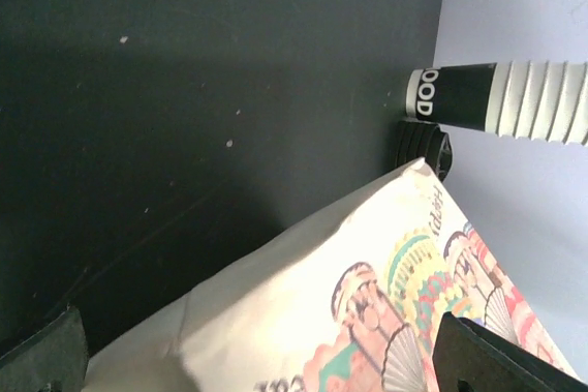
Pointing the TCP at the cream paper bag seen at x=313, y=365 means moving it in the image down.
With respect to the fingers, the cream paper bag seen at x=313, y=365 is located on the right.
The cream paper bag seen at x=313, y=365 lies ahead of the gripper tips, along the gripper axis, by 0.6 cm.
